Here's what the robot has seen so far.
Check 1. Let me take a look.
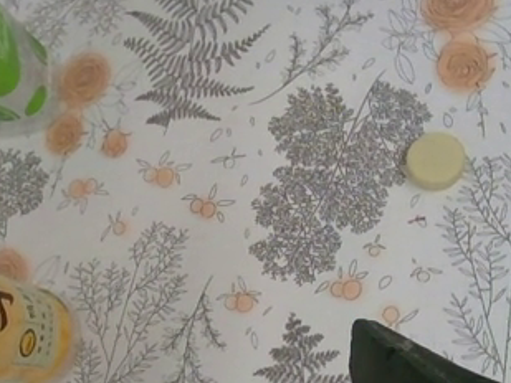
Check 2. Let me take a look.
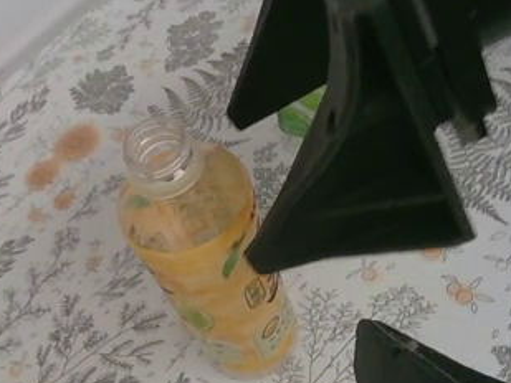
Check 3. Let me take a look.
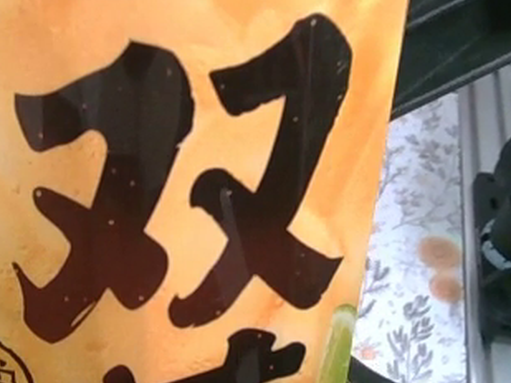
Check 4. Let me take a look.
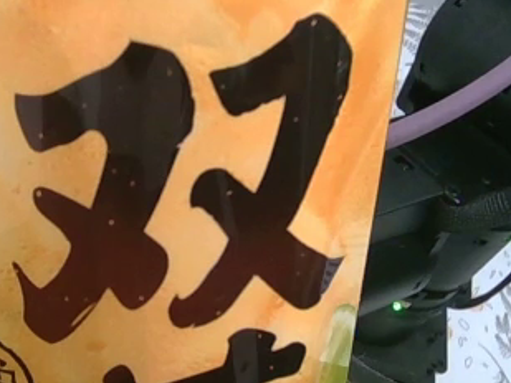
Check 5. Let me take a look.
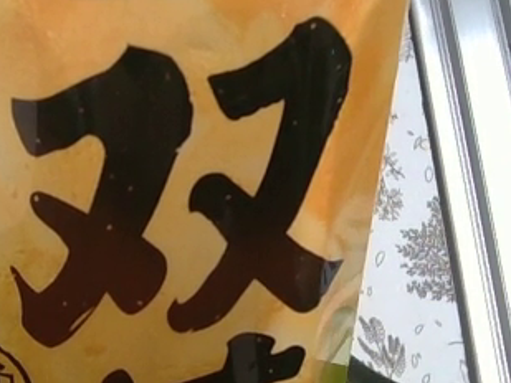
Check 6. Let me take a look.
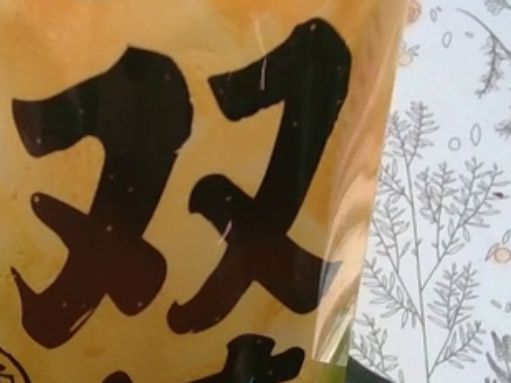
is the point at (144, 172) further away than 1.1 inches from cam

Yep.

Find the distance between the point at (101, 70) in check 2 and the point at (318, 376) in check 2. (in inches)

13.7 inches.

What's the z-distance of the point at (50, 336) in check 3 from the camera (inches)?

2.5 inches.

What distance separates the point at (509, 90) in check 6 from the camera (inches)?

14.3 inches.

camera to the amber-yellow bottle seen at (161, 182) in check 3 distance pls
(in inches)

2.3 inches.

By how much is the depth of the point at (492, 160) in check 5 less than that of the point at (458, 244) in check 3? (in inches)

11.0 inches.

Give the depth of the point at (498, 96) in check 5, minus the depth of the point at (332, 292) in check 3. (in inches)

11.5 inches.

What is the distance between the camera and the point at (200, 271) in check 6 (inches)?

2.4 inches.

